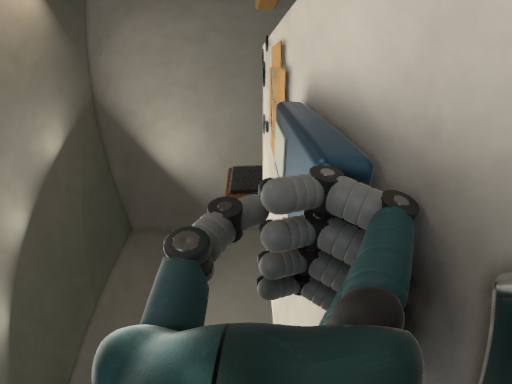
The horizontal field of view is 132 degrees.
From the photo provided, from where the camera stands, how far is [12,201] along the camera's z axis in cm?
119.4

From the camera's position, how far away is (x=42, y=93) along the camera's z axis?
1.463 metres

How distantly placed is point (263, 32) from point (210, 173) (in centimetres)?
209.9

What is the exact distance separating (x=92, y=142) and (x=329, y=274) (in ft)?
11.633

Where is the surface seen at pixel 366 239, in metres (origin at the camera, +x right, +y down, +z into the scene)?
(0.035, 0.015, 0.064)

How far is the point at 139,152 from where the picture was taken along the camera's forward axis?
2992 millimetres

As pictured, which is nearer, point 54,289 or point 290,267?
point 290,267

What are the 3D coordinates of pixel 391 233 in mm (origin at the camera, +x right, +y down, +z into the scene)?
(41, 13, 58)

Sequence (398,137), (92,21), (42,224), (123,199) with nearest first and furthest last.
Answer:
(398,137) → (42,224) → (92,21) → (123,199)

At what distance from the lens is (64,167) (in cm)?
201.0

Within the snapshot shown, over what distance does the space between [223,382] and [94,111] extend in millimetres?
3680

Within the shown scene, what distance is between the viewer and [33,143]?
146.0 centimetres

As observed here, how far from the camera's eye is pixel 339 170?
9.5cm

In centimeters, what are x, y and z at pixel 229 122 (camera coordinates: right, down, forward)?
(-35.2, -92.4, 283.7)

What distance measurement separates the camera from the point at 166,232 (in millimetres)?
3780

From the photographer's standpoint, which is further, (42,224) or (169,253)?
(42,224)

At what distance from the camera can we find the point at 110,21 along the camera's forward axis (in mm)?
1899

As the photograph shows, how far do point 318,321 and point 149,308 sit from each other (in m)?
0.194

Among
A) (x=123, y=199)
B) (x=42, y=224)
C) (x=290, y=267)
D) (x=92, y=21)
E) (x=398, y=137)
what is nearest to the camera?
(x=398, y=137)

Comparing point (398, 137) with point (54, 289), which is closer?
point (398, 137)

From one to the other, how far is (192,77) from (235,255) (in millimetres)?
2646

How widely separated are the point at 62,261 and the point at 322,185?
3072mm

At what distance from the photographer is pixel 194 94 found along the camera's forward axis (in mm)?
2606
